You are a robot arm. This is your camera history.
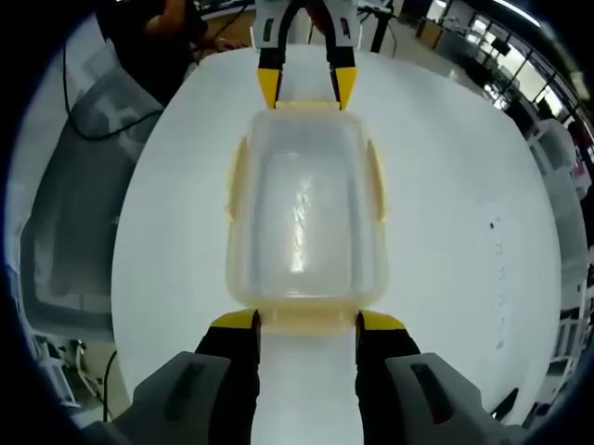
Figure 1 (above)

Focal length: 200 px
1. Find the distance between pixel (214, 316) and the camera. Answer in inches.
6.7 in
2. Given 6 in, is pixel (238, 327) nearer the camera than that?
yes
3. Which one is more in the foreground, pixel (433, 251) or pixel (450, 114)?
pixel (433, 251)
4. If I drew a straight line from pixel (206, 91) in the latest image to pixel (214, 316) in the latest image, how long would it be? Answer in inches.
14.8 in
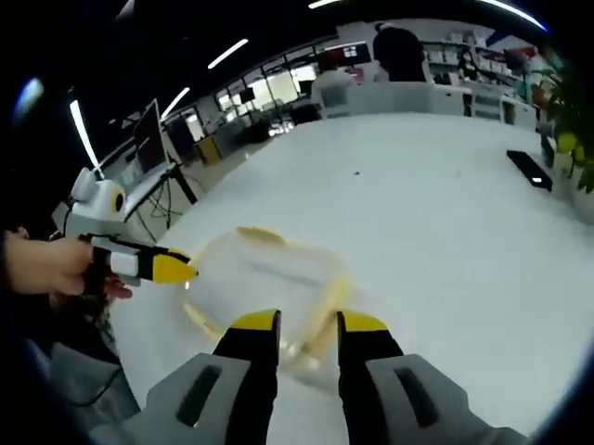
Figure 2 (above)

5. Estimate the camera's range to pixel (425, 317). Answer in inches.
5.9 in
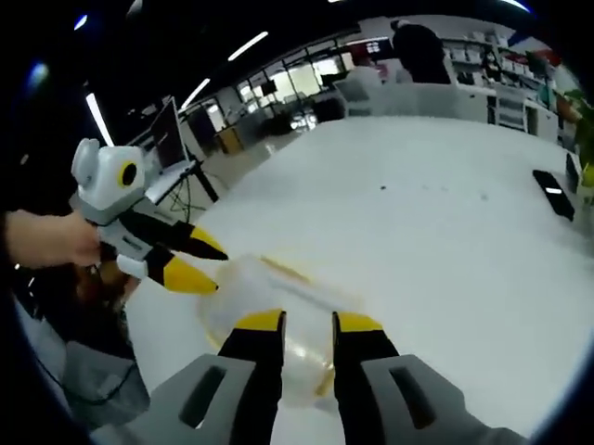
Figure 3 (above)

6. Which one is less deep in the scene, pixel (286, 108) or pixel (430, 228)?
pixel (430, 228)
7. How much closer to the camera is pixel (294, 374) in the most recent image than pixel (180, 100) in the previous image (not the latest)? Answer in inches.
149.3 in
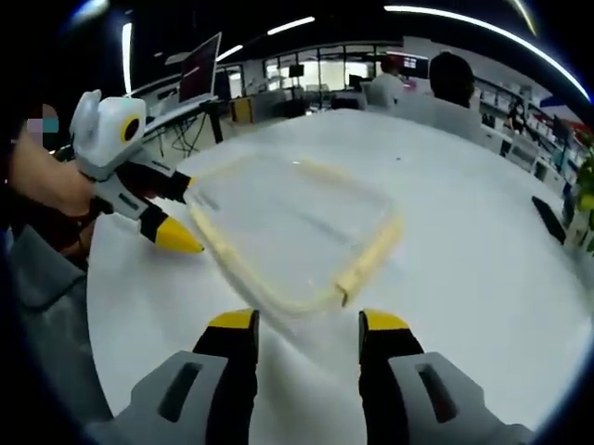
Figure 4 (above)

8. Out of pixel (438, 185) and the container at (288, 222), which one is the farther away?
pixel (438, 185)
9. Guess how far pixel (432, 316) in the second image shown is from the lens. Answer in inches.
5.8 in
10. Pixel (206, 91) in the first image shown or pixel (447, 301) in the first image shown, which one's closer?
pixel (447, 301) in the first image shown
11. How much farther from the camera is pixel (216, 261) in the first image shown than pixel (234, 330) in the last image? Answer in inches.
4.4 in
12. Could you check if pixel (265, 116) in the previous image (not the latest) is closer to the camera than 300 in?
yes
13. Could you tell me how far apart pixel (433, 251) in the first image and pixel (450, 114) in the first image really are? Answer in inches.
13.0 in
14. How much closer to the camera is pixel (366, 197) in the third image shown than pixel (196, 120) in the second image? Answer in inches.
161.8 in
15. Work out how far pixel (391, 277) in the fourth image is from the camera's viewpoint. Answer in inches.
6.3 in
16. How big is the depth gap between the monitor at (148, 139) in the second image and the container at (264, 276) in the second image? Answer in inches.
9.4 in
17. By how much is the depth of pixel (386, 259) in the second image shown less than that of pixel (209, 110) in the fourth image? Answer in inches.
15.5 in
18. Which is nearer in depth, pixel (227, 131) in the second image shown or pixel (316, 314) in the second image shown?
pixel (316, 314) in the second image shown
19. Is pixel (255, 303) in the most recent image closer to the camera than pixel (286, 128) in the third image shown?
yes
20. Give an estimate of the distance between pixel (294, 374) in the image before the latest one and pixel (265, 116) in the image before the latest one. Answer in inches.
216.3 in
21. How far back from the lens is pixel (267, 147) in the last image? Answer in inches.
17.3 in
